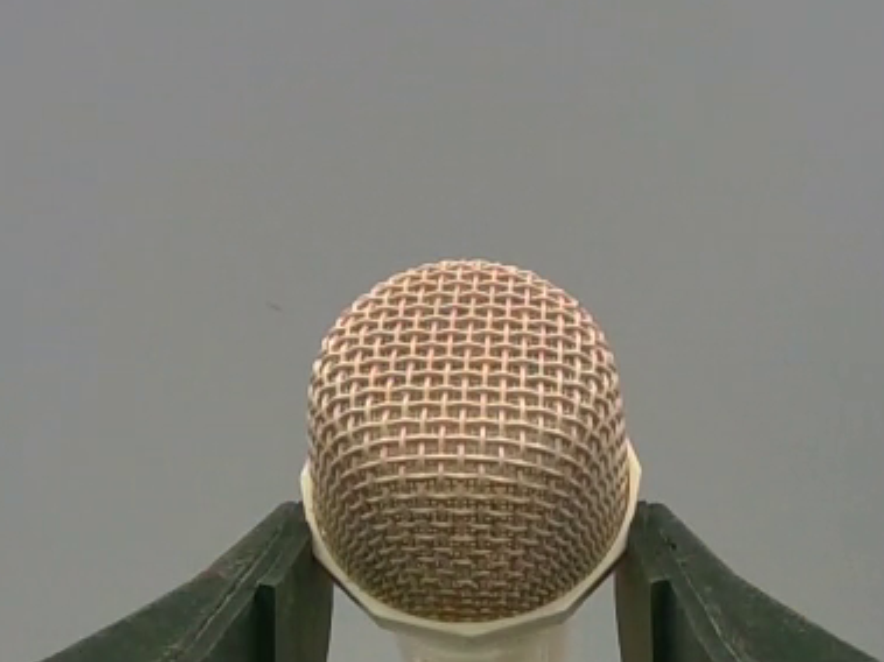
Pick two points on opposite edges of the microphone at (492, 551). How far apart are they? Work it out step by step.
Real size ≈ 4.2 cm
Edges: (313, 537), (615, 562)
Size in pixels = √((615 − 313)² + (562 − 537)²) = 303 px
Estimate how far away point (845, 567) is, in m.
0.603
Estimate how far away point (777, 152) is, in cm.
50.2
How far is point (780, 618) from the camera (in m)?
0.094
